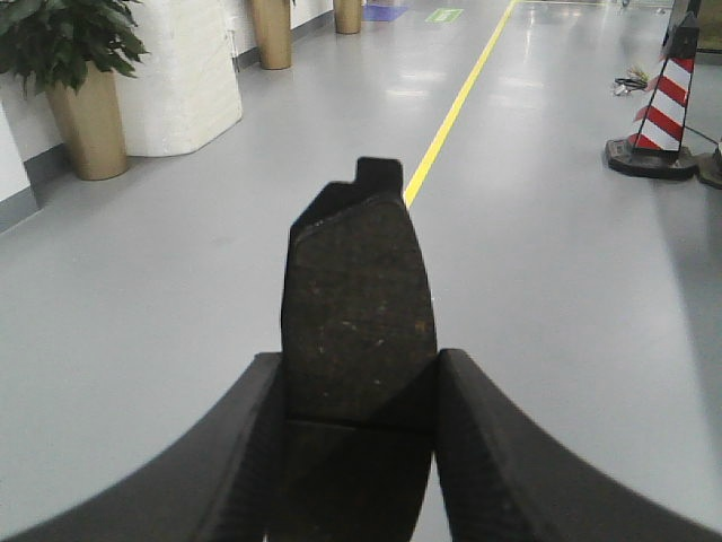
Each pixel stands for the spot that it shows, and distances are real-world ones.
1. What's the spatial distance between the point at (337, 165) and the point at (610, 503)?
2.65 metres
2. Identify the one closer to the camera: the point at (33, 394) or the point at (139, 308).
the point at (33, 394)
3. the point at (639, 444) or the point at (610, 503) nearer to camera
the point at (610, 503)
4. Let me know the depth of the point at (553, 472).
0.08 metres
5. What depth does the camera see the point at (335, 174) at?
2.59 metres
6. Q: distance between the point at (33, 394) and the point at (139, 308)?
0.39 metres
